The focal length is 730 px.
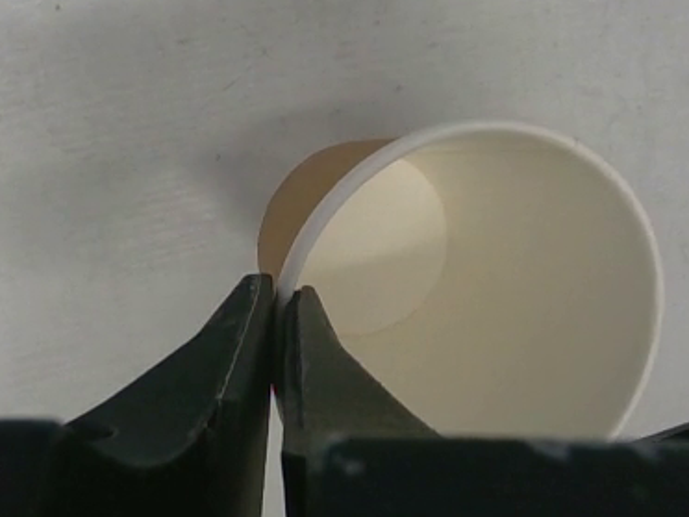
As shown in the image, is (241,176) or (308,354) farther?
(241,176)

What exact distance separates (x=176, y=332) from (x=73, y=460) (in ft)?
0.794

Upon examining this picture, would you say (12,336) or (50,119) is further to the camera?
(12,336)

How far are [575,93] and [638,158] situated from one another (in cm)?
4.5

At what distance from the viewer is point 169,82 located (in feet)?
0.784

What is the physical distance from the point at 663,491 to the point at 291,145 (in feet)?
0.772

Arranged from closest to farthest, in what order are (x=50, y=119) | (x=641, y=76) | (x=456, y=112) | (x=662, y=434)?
(x=50, y=119)
(x=456, y=112)
(x=641, y=76)
(x=662, y=434)

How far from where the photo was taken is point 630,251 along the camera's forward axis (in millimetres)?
165

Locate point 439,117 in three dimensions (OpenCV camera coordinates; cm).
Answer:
(3.6, -5.4, 27.6)

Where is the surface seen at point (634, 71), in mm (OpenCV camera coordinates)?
(117, -76, 297)

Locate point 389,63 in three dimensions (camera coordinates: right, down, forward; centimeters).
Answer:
(1.6, -7.1, 26.2)

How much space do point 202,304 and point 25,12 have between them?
0.118 m

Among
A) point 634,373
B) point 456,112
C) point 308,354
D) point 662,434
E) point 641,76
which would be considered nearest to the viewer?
point 308,354

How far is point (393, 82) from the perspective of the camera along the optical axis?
26.5 centimetres

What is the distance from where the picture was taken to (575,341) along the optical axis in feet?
0.591

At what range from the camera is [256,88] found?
24.9cm

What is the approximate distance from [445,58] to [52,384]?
0.615 ft

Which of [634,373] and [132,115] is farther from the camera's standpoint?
[132,115]

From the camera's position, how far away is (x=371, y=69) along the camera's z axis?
26.1 centimetres

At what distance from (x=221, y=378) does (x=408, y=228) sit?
14.0 centimetres

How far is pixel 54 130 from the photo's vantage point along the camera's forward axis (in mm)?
233

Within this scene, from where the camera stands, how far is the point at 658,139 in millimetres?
312

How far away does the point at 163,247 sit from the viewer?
0.848 ft
